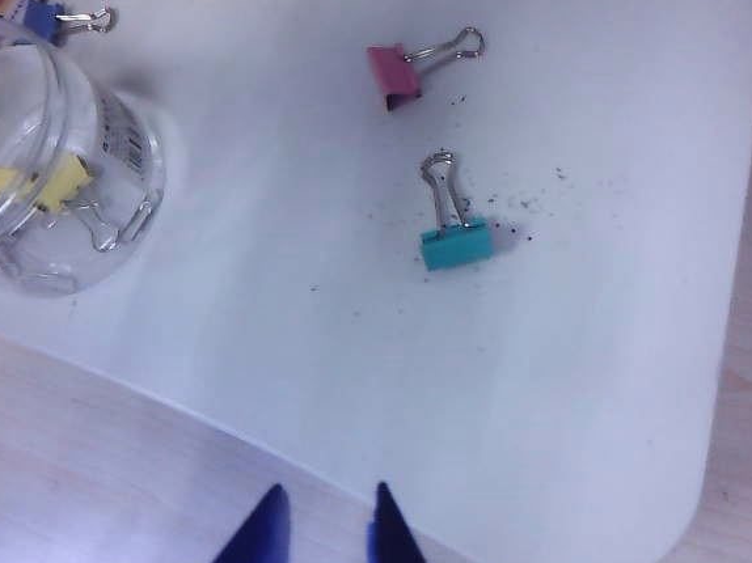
**If the end effector wanted to touch the pink clip @ (396, 75), how should it shift along each of its own axes in cm?**
0.7 cm right / 1.6 cm up / 19.5 cm forward.

**Would a 8 cm advance of the TCP along its approach vector fall short of the teal clip @ (457, 242)? Return a boolean.**
True

**In which lateral direction, left or right, does the teal clip @ (457, 242) sit relative to the gripper?**
Right.

